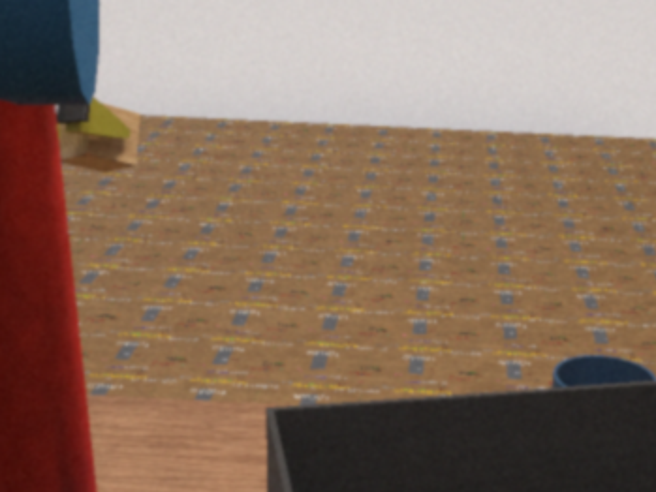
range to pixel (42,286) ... 445 millimetres.
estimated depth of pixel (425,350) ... 2844 millimetres.
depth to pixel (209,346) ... 2858 millimetres.
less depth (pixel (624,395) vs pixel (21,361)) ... Pixel (21,361).
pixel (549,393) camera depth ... 882 millimetres.
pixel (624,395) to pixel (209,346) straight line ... 2038 millimetres.
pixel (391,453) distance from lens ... 878 millimetres.
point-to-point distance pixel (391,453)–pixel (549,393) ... 131 millimetres.
